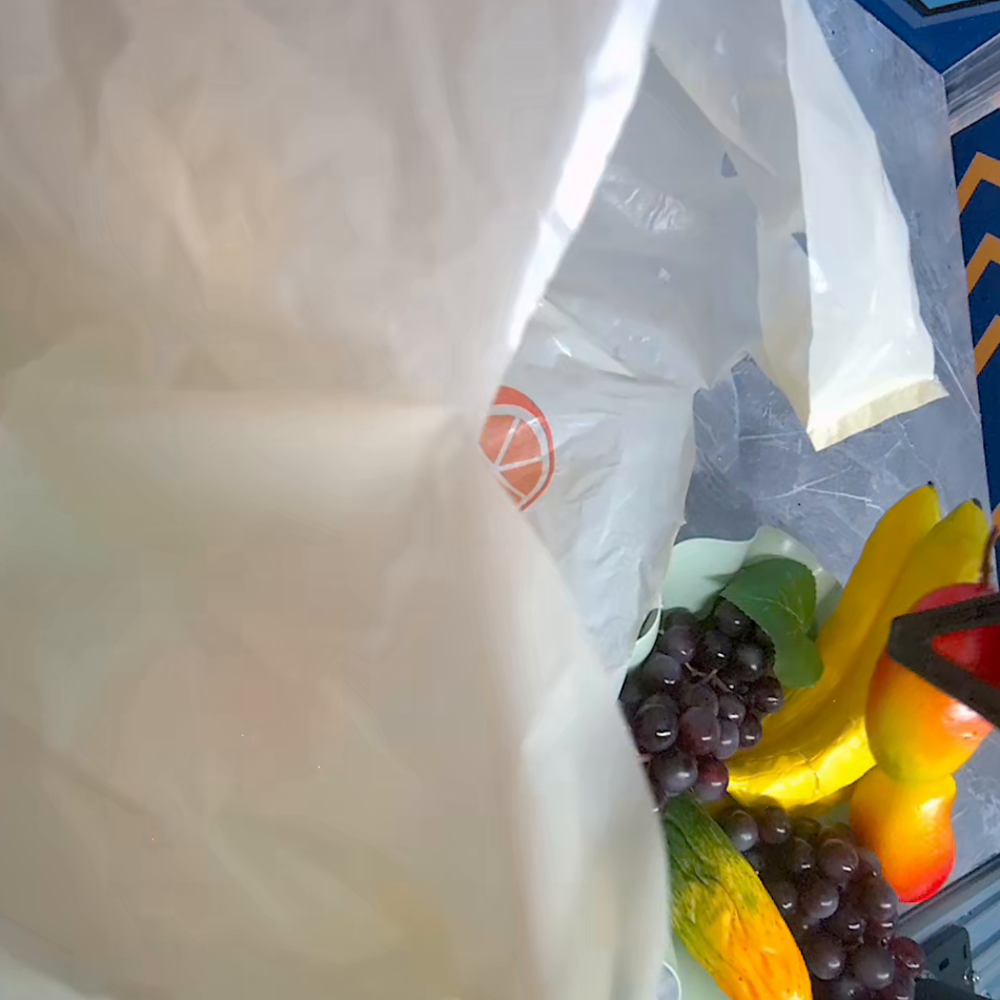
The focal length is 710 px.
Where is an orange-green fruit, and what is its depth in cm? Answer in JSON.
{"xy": [902, 825], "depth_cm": 36.1}
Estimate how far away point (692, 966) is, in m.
0.313
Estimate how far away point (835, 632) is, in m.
0.389
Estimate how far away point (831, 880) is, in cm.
34.0
